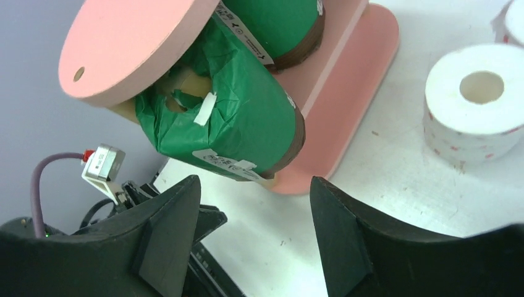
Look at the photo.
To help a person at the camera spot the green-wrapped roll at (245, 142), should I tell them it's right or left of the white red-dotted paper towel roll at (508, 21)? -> Left.
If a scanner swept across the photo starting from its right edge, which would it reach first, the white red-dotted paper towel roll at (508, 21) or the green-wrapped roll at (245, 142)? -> The white red-dotted paper towel roll.
